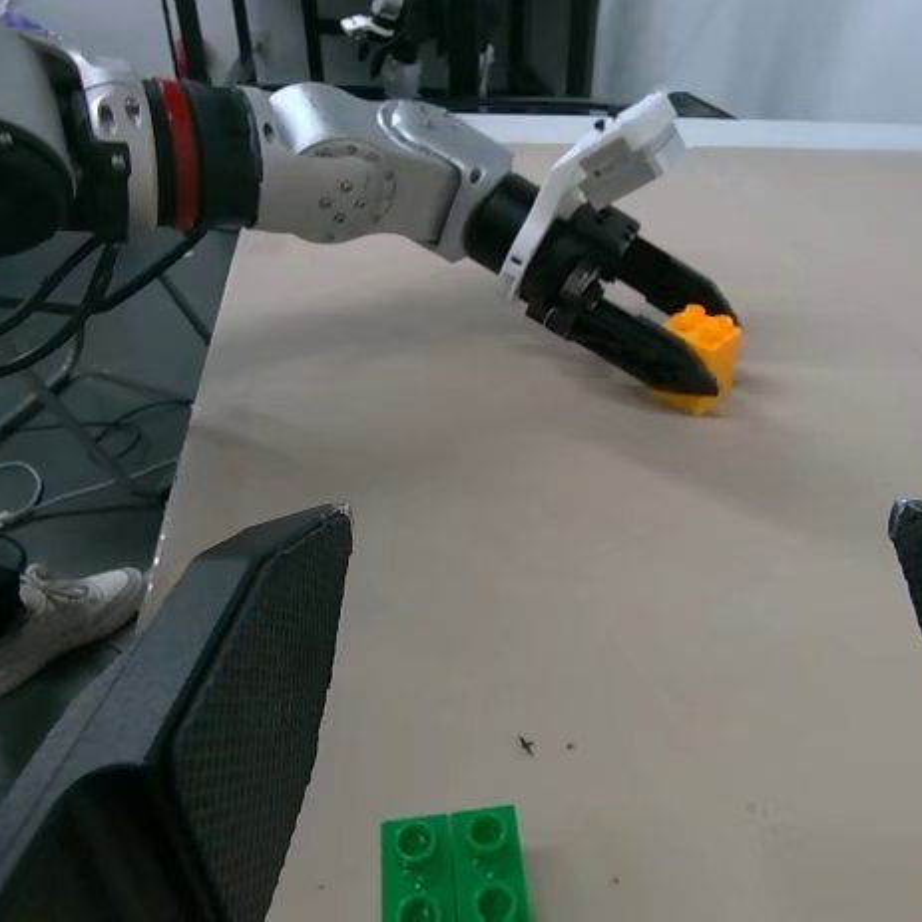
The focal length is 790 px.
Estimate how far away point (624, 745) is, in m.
0.231
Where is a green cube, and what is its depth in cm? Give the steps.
Position in the image: (419, 881)
Endpoints: (383, 870), (453, 867)
Apparent span = √((453 - 383)² + (870 - 867)²) = 70 px
Actual span ≈ 1.5 cm
Distance = focal length × actual span / apparent span = 790 × 1.5 / 70 = 16.9 cm
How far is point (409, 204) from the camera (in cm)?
36.5
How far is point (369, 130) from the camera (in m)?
0.343
